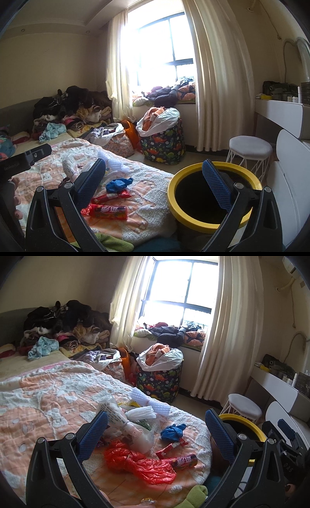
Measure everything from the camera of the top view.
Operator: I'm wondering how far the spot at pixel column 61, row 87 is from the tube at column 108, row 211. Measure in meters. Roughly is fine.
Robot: They're about 2.60 m apart.
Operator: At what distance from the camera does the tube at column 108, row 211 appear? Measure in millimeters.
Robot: I'd estimate 201 mm.
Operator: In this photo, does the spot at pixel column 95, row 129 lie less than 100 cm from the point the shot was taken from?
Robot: No.
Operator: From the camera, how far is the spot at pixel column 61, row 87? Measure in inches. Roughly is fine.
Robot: 70 in.
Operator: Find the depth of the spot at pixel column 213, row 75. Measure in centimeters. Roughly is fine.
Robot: 105 cm.
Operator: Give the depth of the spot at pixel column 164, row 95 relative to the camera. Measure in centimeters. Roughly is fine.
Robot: 153 cm.
